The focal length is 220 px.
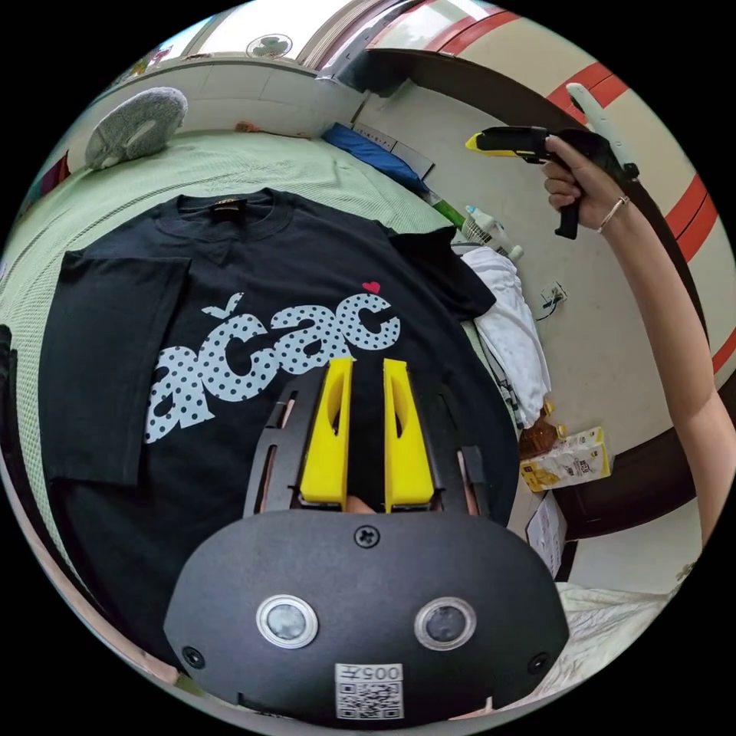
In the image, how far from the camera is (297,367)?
197 mm

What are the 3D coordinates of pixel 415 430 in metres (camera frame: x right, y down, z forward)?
(0.018, 0.023, 0.084)

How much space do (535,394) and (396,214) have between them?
572mm

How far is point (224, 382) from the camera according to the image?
16.0 centimetres

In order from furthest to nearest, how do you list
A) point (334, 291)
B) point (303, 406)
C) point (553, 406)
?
point (553, 406)
point (334, 291)
point (303, 406)

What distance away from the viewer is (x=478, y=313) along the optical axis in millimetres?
377

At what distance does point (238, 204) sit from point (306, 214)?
12.1 centimetres

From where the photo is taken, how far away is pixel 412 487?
6.5cm

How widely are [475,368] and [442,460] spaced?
0.865 ft

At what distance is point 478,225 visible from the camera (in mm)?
648

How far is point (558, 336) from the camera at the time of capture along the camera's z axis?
86.3 cm

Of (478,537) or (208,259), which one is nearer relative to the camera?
(478,537)

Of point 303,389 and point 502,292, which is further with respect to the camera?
point 502,292

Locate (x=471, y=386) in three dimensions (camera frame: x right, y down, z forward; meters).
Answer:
(0.145, 0.018, 0.292)

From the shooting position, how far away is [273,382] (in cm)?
17.7

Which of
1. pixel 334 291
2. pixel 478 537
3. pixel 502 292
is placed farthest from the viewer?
pixel 502 292

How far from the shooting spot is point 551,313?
82.6 cm

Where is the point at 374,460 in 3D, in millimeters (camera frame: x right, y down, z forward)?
(3, 81, 192)

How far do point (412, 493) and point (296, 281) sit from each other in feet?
0.812

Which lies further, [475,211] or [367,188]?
[475,211]

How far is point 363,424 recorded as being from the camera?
203 mm

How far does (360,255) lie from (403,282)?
7.8 cm

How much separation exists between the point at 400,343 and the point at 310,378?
0.178 m
